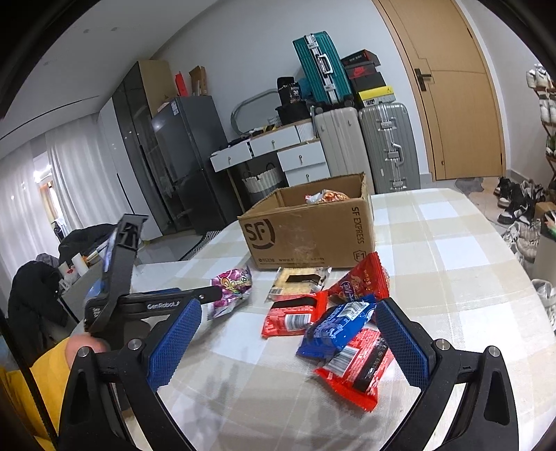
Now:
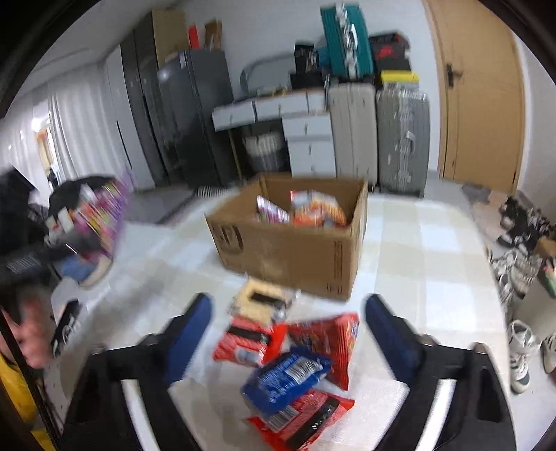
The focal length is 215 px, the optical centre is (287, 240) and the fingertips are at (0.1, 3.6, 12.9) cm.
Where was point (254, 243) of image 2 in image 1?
[284, 230]
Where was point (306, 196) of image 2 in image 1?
[319, 194]
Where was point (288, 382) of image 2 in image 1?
[343, 320]
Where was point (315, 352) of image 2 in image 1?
[358, 297]
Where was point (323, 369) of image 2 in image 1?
[369, 305]
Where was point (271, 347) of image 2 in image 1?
[317, 309]
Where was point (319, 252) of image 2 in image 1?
[341, 222]
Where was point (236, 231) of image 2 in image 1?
[268, 223]
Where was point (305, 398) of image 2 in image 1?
[361, 335]
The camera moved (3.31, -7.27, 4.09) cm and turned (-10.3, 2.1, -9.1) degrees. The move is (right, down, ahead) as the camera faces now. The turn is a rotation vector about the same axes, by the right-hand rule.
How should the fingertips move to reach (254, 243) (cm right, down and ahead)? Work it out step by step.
Same point in image 1: (284, 230)
Lens distortion: small
Corrected for the turn = (284, 230) rotated by (10.3, -2.1, 9.1) degrees = (281, 190)
Shift in y = 190 - 243 = -53 px
Pixels from centre = 190 - 240 = -50 px
Depth = (focal length * move down - pixels from centre * move ahead) / shift = (215 * (-7.27) - (-50) * 4.09) / (-53) = (-1563.05 - (-204.5)) / (-53) = -1358.55 / (-53) = 25.6 cm
Right of the camera = (x - centre x) * depth / focal length = (254 - 287) * 25.6 / 215 = -3.9 cm
Down from the camera = (y - centre y) * depth / focal length = (243 - 240) * 25.6 / 215 = 0.4 cm
From the fingertips = (right, down, depth) - fingertips = (-3.9, 0.4, 25.6) - (0.1, 3.6, 12.9) = (-4.0, -3.2, 12.7) cm
Would the fingertips close on that exact spot? no
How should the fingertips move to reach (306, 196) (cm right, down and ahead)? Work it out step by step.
Same point in image 1: (319, 194)
Lens distortion: small
Corrected for the turn = (319, 194) rotated by (10.3, -2.1, 9.1) degrees = (323, 157)
Shift in y = 157 - 196 = -39 px
Pixels from centre = 157 - 240 = -83 px
Depth = (focal length * move down - pixels from centre * move ahead) / shift = (215 * (-7.27) - (-83) * 4.09) / (-39) = (-1563.05 - (-339.47)) / (-39) = -1223.58 / (-39) = 31.4 cm
Right of the camera = (x - centre x) * depth / focal length = (306 - 287) * 31.4 / 215 = 2.8 cm
Down from the camera = (y - centre y) * depth / focal length = (196 - 240) * 31.4 / 215 = -6.4 cm
From the fingertips = (right, down, depth) - fingertips = (2.8, -6.4, 31.4) - (0.1, 3.6, 12.9) = (2.7, -10.0, 18.5) cm
Would the fingertips close on that exact spot? no
